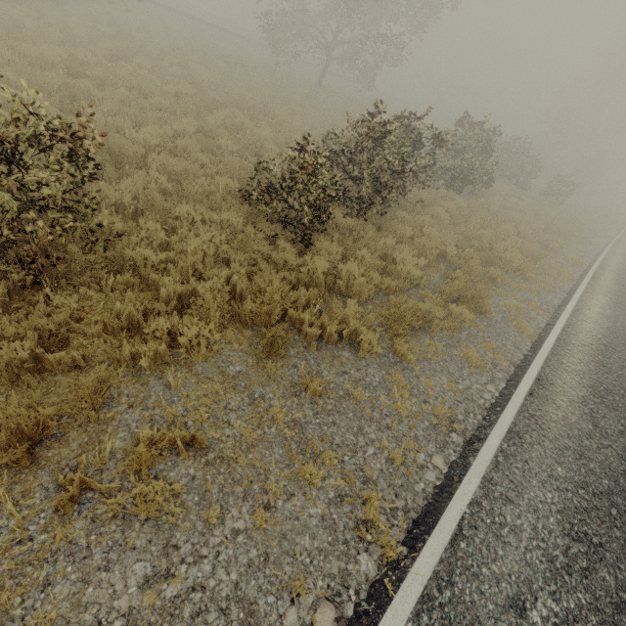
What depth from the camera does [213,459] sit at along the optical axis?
3381 mm

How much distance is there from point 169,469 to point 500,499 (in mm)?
4040

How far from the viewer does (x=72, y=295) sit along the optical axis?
4121 millimetres

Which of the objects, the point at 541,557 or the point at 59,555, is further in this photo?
the point at 541,557

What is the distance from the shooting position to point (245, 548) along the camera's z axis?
292 cm

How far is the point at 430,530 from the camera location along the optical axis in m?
3.49

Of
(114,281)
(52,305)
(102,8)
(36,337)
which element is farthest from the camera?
(102,8)

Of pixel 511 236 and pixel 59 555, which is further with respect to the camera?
pixel 511 236

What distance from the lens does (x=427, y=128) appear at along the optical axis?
35.2 feet

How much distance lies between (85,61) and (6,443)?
578 inches

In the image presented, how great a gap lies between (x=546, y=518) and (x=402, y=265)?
495 cm

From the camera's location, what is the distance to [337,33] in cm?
2597

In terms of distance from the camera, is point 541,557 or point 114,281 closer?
point 541,557

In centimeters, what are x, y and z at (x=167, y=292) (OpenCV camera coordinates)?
(-219, -30, 472)

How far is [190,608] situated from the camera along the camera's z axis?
2520 mm

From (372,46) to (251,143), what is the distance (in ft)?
68.7

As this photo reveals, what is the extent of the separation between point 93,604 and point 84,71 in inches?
541

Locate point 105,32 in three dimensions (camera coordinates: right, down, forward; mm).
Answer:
(-10360, -13968, 15602)

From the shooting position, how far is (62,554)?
2.50 metres

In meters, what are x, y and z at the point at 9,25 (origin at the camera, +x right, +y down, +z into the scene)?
(-9.97, -9.42, 10.27)

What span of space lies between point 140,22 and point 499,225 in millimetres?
26018

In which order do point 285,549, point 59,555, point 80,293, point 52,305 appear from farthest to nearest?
point 80,293 → point 52,305 → point 285,549 → point 59,555
